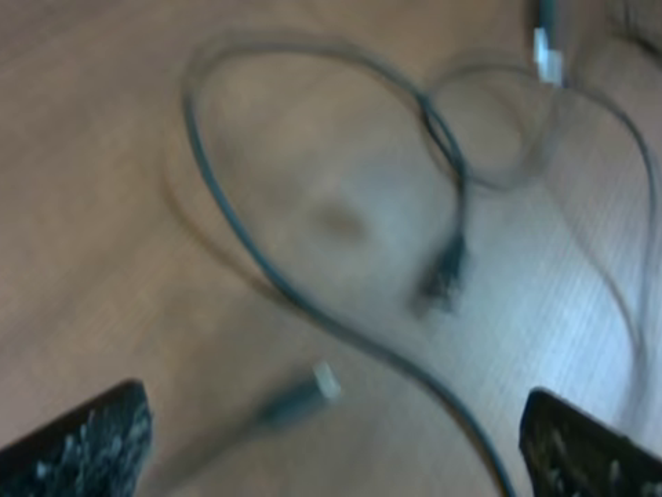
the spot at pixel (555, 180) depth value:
27.8 centimeters
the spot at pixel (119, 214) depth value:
19.2 centimeters
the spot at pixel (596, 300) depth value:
25.4 centimeters
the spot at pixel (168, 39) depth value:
23.0 centimeters
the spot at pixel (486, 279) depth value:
23.5 centimeters
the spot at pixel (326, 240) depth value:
21.6 centimeters
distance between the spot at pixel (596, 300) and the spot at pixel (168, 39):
27.4 centimeters
